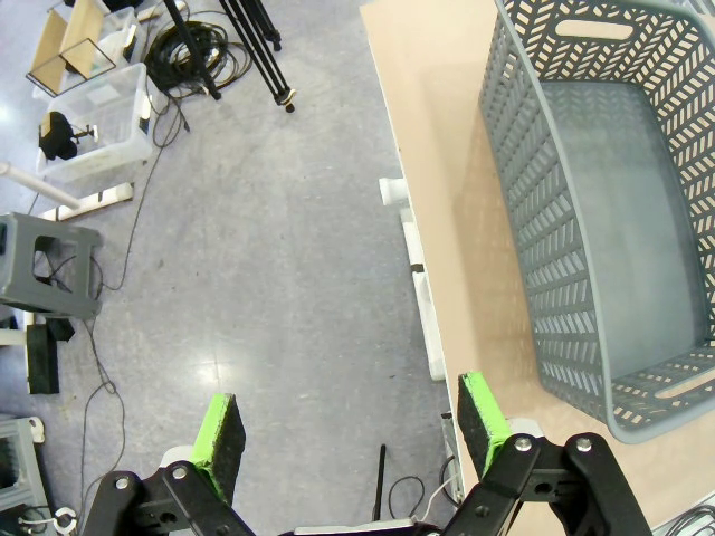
Who's closer to the camera, pixel (580, 354) or pixel (705, 262)?
pixel (580, 354)
What's the depth of pixel (530, 193) in this frame?
0.257 metres
Tell me how far it is between pixel (249, 401) and pixel (193, 348).
0.250 metres
please estimate depth for pixel (114, 444)
1.192 metres
Based on this photo, what's the distance between pixel (228, 135) and pixel (580, 354)?
1.359 metres
How far into the scene is pixel (228, 135), counting from the camera?
1.320 metres
Give the depth of pixel (193, 348) relative to the camera.
1.218 metres
Estimate the camera's range to pixel (249, 401).
1.174 metres
